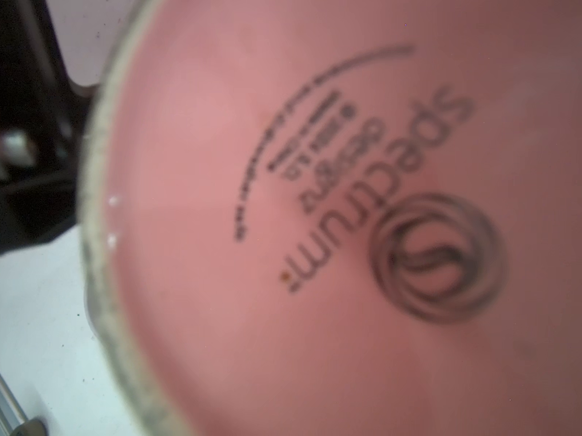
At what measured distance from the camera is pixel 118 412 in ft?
0.54

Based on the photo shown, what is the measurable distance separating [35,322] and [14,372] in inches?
1.72

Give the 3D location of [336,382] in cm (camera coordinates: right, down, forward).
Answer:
(0.9, 3.2, 5.1)

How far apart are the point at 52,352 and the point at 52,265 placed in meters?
0.06

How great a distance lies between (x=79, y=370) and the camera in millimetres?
174

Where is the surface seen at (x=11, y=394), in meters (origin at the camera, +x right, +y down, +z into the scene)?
(-0.231, 0.137, 0.188)

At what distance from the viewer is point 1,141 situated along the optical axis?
4.6 centimetres

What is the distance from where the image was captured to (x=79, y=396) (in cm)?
17.2

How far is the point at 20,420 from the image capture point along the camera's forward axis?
0.18 metres

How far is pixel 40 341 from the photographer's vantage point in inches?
7.34

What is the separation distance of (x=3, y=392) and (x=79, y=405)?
0.09m

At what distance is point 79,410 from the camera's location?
17.1 centimetres

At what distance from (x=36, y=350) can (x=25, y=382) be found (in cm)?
2.7

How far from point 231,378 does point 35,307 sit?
249 millimetres

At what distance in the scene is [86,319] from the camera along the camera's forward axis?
0.18 meters

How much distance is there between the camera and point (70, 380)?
0.17 m

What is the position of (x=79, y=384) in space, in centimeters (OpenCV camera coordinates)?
(-15.7, 11.6, 17.3)
